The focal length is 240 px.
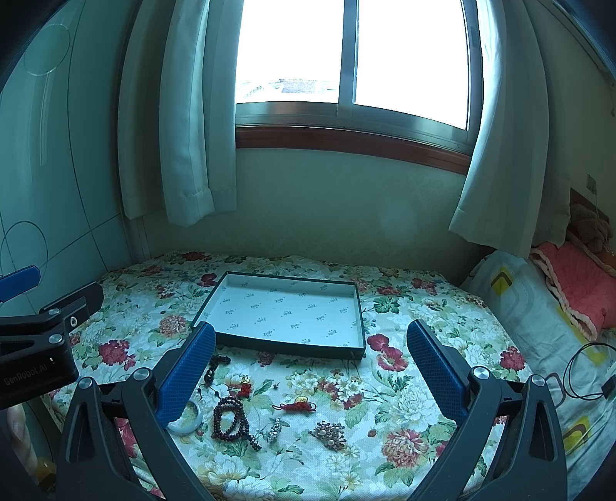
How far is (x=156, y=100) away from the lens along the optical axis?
0.502 m

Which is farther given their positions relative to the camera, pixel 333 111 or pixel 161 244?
pixel 161 244

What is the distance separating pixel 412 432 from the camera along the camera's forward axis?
26.4 cm

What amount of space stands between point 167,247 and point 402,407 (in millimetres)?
954

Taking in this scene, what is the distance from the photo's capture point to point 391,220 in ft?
2.503

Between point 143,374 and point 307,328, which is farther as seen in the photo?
point 307,328

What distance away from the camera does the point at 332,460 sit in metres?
0.232

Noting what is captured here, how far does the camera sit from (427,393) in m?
0.327

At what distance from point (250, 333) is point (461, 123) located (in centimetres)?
102.4

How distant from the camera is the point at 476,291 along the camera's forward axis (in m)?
0.685

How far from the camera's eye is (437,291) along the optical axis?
0.629 meters

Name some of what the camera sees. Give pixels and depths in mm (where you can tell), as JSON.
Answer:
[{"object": "pale jade bangle", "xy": [191, 422]}, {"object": "silver brooch", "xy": [274, 427], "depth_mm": 273}, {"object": "black cable", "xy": [585, 370]}, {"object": "brown brooch", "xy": [329, 428], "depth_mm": 278}, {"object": "shallow dark-rimmed tray", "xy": [287, 347], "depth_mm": 396}, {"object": "black bead pendant", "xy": [216, 365], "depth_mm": 365}]

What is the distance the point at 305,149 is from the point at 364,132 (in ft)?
0.621

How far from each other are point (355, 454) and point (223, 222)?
76.9 centimetres

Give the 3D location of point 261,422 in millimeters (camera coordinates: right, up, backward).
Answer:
(-72, -244, -283)

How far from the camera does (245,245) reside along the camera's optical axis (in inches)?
32.34

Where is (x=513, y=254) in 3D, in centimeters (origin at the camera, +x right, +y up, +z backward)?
(65.8, 1.2, -55.4)

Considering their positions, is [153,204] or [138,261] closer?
[153,204]
